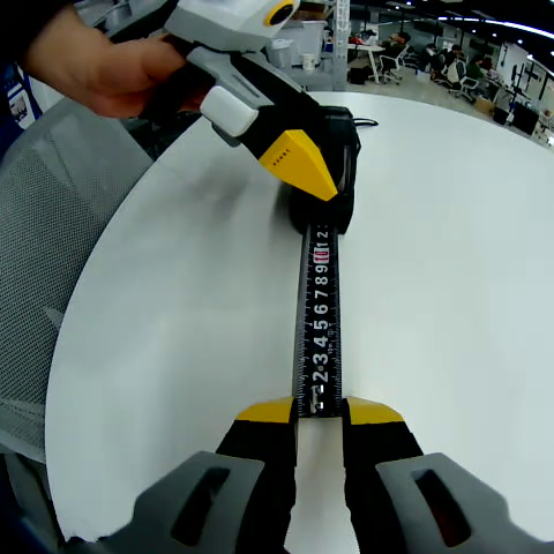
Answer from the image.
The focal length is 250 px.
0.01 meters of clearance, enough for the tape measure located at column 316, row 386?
nope
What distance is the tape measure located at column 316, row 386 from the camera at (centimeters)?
11.4 centimeters
